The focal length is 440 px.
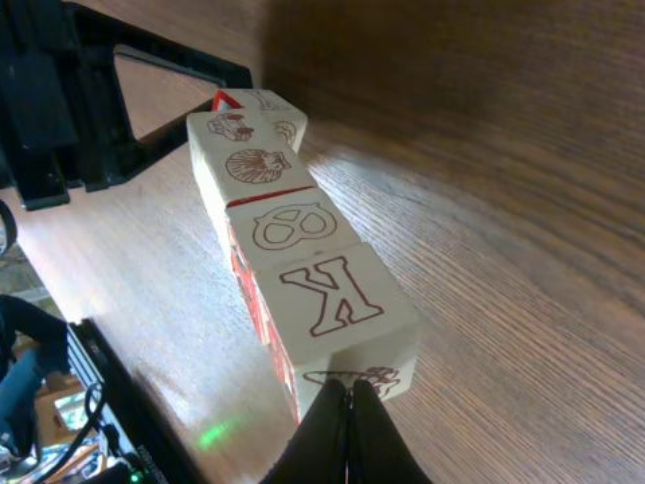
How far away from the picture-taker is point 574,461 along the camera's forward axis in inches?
5.68

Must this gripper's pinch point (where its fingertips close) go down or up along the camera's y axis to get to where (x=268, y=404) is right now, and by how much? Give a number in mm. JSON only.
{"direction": "down", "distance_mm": 65}

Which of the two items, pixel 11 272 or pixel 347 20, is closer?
pixel 347 20

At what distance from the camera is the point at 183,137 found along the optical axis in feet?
0.634

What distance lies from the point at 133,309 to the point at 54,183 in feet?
0.900

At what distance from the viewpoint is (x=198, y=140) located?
0.160m

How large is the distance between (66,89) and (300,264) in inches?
3.98

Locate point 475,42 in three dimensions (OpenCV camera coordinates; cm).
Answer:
(5.1, -6.7, 14.2)

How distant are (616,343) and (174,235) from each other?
27.2 cm

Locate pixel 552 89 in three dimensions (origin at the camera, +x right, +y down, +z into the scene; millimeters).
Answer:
(70, -46, 128)

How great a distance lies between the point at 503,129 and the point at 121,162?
5.59 inches

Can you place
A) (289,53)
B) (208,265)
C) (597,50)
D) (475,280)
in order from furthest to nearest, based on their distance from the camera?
(208,265), (289,53), (475,280), (597,50)

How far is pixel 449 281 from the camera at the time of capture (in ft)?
0.545

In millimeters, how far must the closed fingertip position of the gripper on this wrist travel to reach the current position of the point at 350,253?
38

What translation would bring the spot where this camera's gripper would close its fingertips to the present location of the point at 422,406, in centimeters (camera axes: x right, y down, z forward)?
(3.9, 3.7, 9.2)

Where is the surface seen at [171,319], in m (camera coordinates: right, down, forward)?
(-0.117, 0.060, 0.345)

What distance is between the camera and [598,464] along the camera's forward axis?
139 mm

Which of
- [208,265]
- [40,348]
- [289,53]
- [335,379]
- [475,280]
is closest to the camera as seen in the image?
[335,379]

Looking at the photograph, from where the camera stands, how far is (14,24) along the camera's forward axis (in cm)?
13.1

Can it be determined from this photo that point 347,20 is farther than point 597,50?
Yes

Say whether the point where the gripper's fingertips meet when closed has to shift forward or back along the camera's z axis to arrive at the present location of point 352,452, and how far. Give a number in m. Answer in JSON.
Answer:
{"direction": "back", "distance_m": 0.024}

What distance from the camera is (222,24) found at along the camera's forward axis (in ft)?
0.766

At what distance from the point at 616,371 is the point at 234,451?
26.3 cm

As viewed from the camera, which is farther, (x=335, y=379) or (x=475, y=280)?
(x=475, y=280)

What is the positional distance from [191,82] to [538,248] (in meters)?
0.217

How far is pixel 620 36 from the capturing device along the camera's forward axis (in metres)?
0.114

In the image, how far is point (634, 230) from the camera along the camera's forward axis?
12.0 cm
